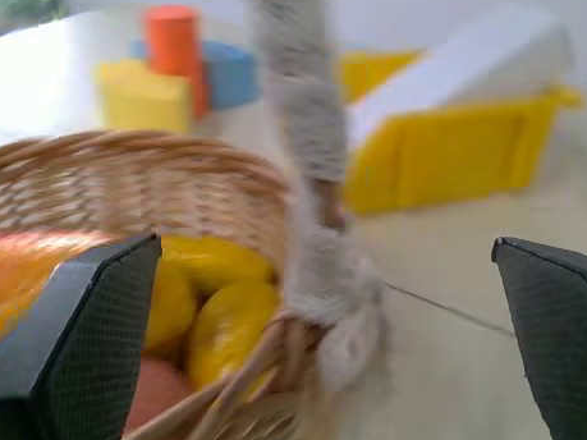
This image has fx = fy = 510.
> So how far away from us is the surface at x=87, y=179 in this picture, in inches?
10.0
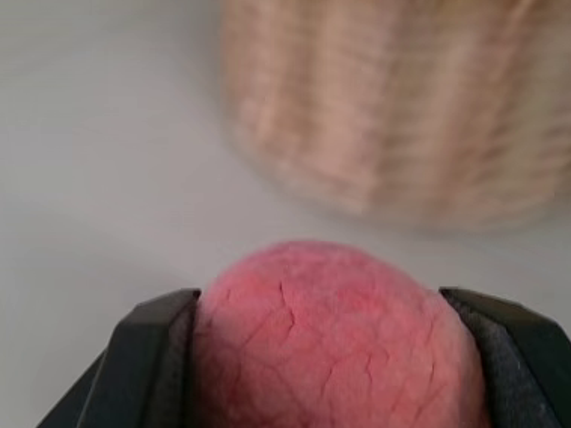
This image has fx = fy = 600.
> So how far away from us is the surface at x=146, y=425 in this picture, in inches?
2.4
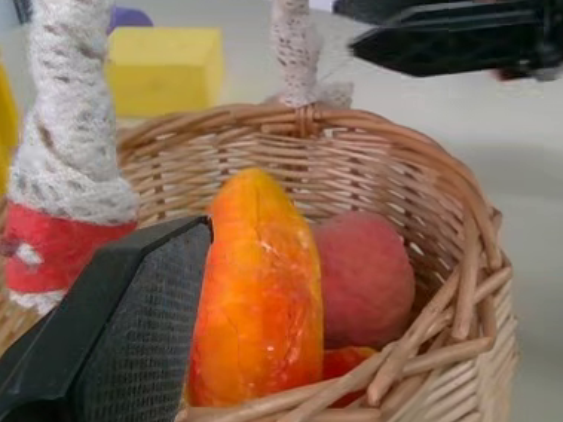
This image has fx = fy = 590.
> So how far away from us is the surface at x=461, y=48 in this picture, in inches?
9.0
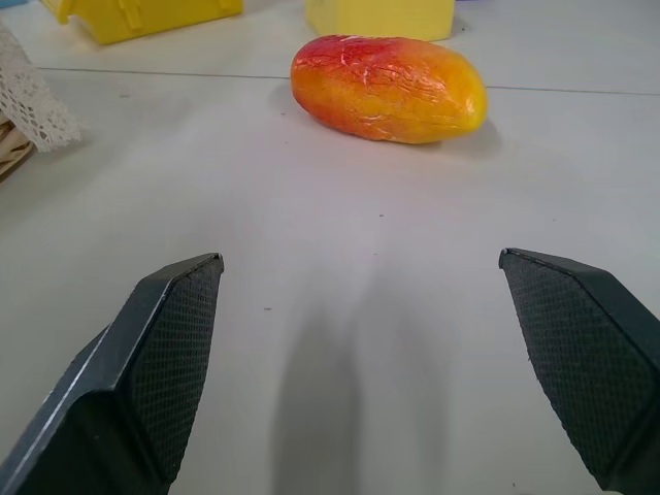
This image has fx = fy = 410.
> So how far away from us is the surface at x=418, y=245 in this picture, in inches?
6.6
